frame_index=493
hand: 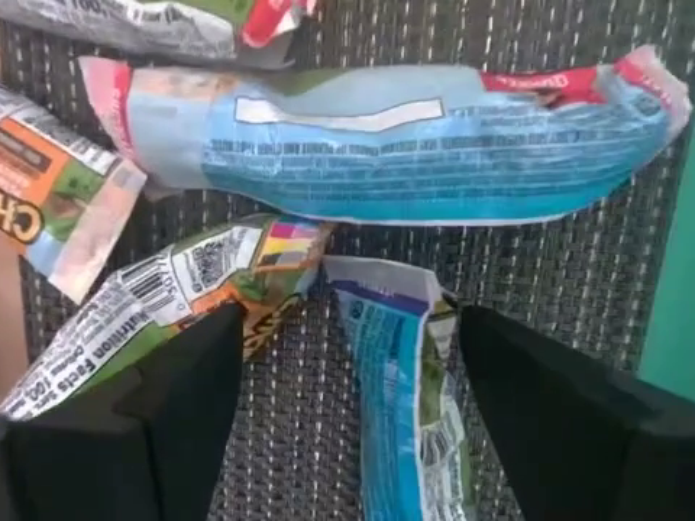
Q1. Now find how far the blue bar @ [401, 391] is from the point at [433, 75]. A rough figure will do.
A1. about 7 cm

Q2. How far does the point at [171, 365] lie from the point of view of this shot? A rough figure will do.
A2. about 7 cm

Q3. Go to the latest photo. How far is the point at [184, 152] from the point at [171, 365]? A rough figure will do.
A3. about 5 cm

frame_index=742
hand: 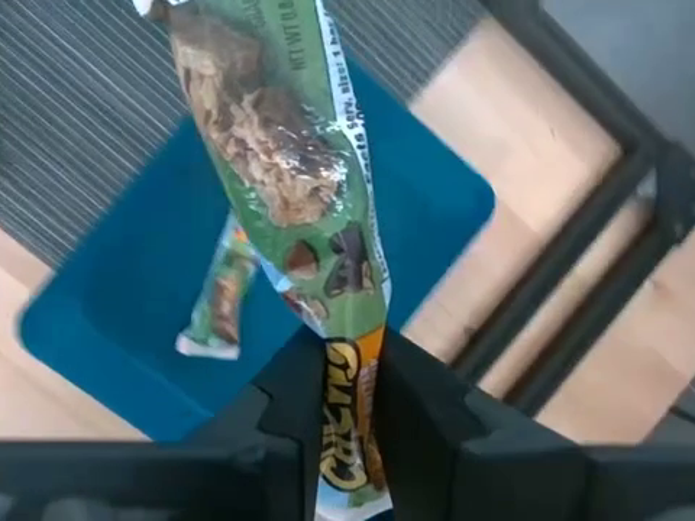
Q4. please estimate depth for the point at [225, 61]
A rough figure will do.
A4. about 8 cm

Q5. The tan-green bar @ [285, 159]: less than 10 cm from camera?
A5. yes

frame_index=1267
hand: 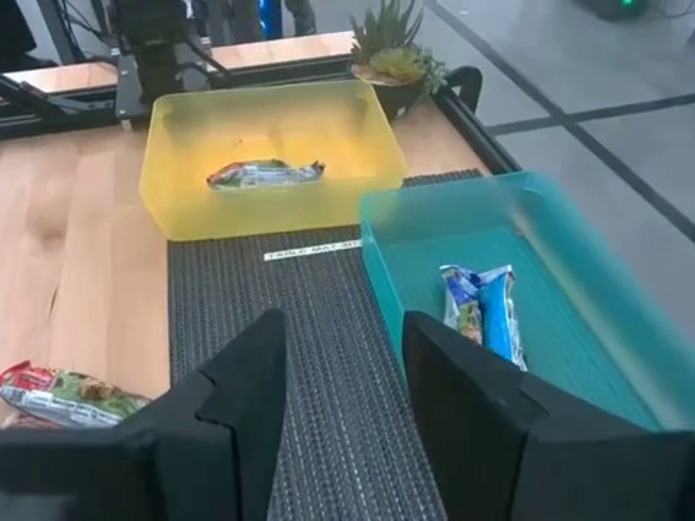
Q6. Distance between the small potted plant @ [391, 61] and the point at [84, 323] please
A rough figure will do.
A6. about 46 cm

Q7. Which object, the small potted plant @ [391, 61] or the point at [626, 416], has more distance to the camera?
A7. the small potted plant @ [391, 61]

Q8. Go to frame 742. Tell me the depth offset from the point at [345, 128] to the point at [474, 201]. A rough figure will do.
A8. about 26 cm

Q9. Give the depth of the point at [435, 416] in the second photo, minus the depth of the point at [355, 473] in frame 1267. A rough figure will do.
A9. -26 cm

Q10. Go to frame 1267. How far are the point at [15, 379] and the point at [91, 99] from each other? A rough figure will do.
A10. about 43 cm

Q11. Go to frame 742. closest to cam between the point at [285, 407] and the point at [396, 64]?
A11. the point at [285, 407]

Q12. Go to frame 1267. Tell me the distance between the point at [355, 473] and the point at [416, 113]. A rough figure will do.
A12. about 48 cm

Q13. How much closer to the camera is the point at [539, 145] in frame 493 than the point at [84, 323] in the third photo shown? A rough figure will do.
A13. 29 cm

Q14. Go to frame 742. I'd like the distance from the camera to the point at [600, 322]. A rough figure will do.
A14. about 38 cm

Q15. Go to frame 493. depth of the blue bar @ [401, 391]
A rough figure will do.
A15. about 11 cm

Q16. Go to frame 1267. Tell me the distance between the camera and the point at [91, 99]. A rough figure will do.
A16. about 61 cm

